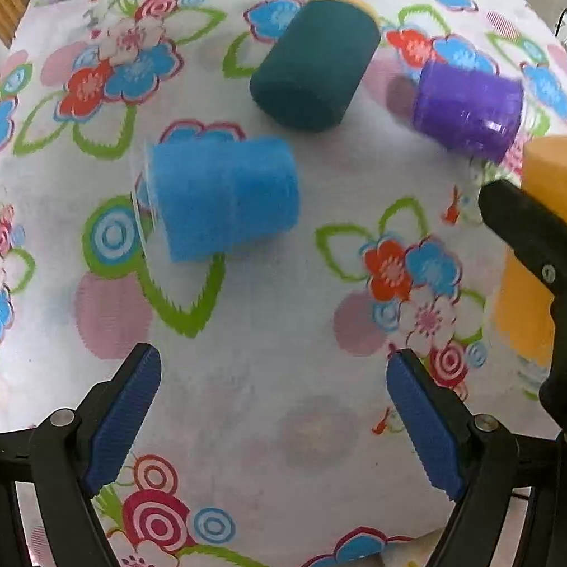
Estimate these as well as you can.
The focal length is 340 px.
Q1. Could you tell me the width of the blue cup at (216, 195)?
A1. 2.8 inches

